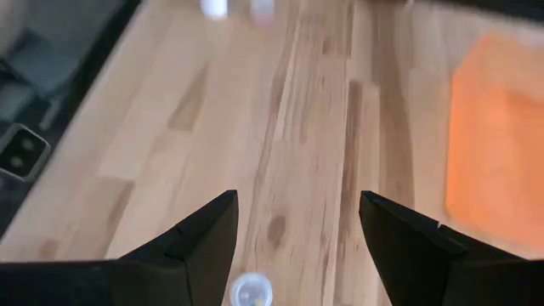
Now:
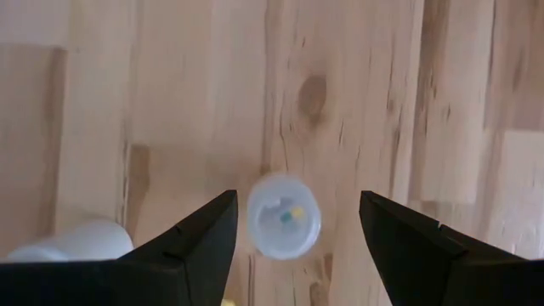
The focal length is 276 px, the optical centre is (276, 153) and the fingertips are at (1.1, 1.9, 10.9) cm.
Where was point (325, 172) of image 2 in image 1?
[280, 279]
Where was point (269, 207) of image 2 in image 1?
[242, 298]
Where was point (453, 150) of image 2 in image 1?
[361, 272]
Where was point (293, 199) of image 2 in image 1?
[258, 294]
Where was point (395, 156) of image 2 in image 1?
[325, 274]
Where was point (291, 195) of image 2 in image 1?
[258, 287]
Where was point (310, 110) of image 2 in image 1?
[274, 237]
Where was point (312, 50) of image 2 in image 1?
[279, 202]
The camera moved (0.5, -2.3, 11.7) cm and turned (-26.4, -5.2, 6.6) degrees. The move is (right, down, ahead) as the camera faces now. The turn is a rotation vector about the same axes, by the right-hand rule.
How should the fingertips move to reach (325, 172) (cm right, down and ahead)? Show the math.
Same point in image 1: (280, 279)
Lens distortion: small
With the camera's turn undone = (280, 279) rotated by (26.4, 5.2, -6.6) degrees = (310, 142)
Disparity in y = 142 - 172 = -30 px
Pixels from centre = 142 - 153 = -11 px
Depth = (focal length * move down - pixels from centre * move ahead) / disparity = (276 * (-2.3) - (-11) * 11.7) / (-30) = (-634.8 - (-128.7)) / (-30) = -506.1 / (-30) = 16.9 cm
Right of the camera = (x - centre x) * depth / focal length = (325 - 276) * 16.9 / 276 = 3.0 cm
Down from the camera = (y - centre y) * depth / focal length = (172 - 153) * 16.9 / 276 = 1.2 cm
From the fingertips = (right, down, depth) - fingertips = (3.0, 1.2, 16.9) - (1.1, 1.9, 10.9) = (1.9, -0.7, 6.0) cm
Between the fingers? no
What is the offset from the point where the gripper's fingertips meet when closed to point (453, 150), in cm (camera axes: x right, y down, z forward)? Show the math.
Same point in image 1: (361, 272)
Lens distortion: small
With the camera's turn undone = (361, 272) rotated by (26.4, 5.2, -6.6) degrees = (388, 129)
Disparity in x = 388 - 453 = -65 px
Pixels from centre = 388 - 276 = 112 px
Depth = (focal length * move right - pixels from centre * move ahead) / disparity = (276 * 0.5 - 112 * 11.7) / (-65) = (138 - 1310.4) / (-65) = -1172.4 / (-65) = 18.0 cm
Right of the camera: about 11.7 cm
Down from the camera: about -0.2 cm
From the fingertips = (right, down, depth) - fingertips = (11.7, -0.2, 18.0) - (1.1, 1.9, 10.9) = (10.6, -2.1, 7.1) cm
Between the fingers? no
